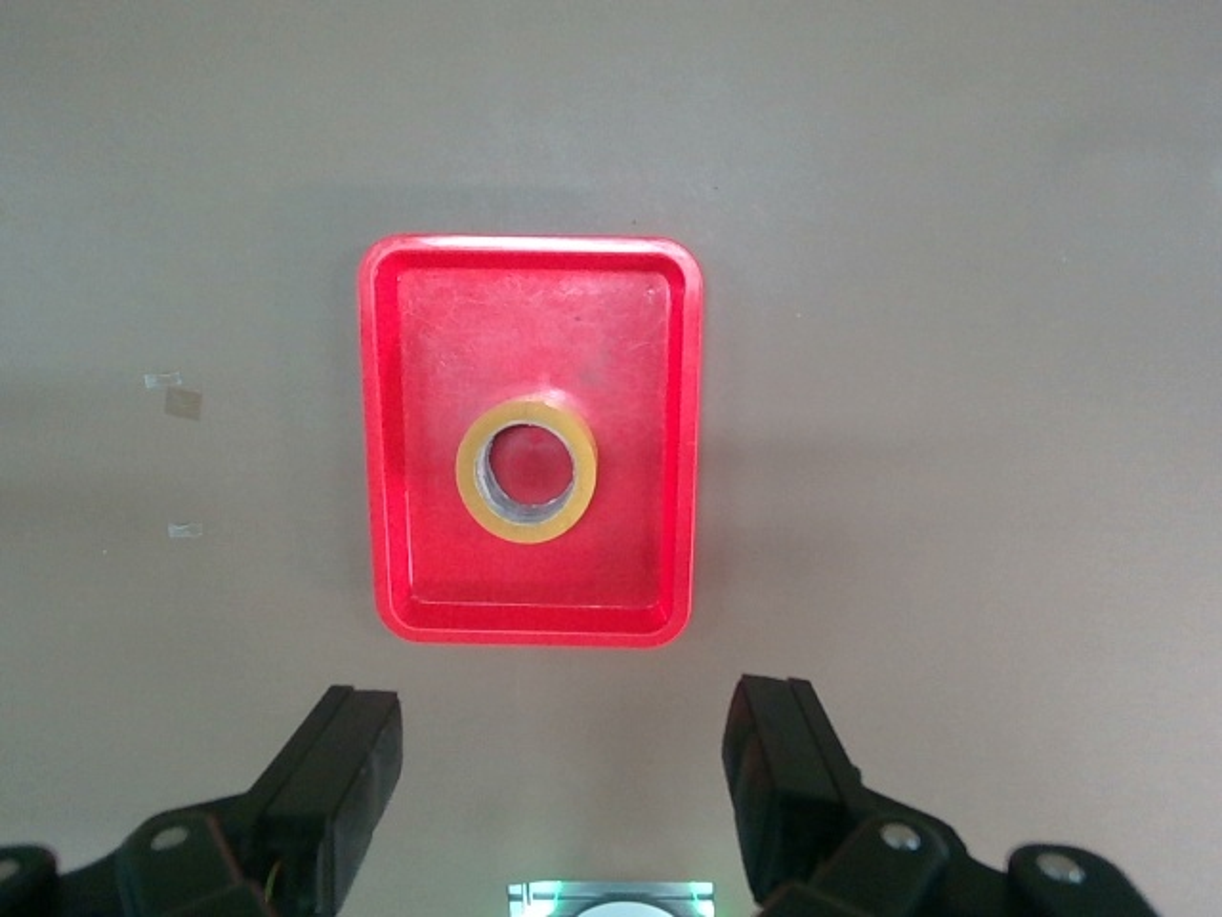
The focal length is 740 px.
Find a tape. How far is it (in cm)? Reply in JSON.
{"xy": [527, 524], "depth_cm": 58.5}
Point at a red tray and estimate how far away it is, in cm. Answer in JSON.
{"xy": [562, 342], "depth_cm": 60.0}
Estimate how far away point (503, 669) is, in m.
0.66
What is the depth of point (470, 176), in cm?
57.4
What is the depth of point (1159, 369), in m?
0.59
